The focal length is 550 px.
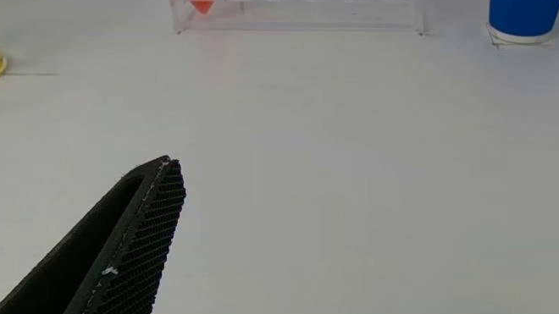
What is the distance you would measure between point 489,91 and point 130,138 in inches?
10.66

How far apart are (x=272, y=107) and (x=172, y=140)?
0.078m

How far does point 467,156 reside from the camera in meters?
0.355

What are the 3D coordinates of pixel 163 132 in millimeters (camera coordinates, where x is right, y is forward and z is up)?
(-80, 404, 17)

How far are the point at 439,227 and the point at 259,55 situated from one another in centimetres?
25.4

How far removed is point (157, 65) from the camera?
49.0 cm

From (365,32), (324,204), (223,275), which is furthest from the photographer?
(365,32)

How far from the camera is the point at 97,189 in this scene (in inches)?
14.03

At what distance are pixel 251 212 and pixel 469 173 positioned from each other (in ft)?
0.458

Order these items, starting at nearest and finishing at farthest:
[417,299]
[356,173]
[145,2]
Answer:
[417,299] < [356,173] < [145,2]

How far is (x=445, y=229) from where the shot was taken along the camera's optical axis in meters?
0.300

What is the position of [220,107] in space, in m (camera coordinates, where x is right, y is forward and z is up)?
(-0.043, 0.427, 0.037)

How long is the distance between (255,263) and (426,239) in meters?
0.094

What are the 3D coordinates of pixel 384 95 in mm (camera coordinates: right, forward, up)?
(82, 427, 48)

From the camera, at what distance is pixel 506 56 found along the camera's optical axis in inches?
18.46

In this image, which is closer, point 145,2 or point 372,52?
point 372,52

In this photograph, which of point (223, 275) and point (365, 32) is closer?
point (223, 275)

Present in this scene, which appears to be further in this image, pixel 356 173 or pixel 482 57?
pixel 482 57

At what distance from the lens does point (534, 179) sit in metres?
0.330

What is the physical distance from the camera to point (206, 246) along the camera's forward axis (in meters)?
0.307

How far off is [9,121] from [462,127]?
32.8cm

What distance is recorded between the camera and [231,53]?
0.501 meters

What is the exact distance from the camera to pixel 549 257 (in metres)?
0.276
